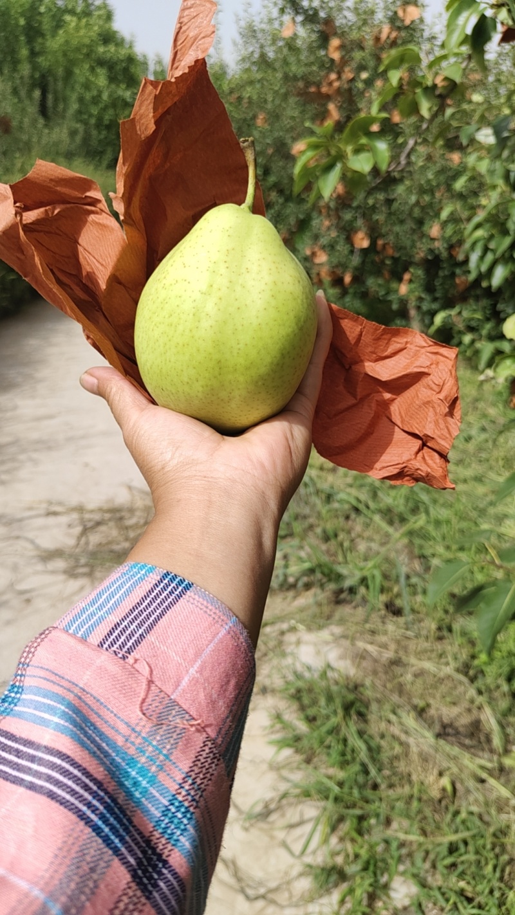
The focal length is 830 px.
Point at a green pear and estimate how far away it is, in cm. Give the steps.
Pixel: (228, 318)
Edge pixels: (211, 425), (250, 140)
Span in the image = √((250 − 211)² + (425 − 140)²) = 288 px
Actual span ≈ 12.3 cm
Depth = focal length × actual span ÷ span in the image = 830 × 12.3 ÷ 288 = 35.4 cm
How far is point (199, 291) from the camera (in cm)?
34.8
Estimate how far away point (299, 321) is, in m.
0.36
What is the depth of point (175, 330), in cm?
35.1
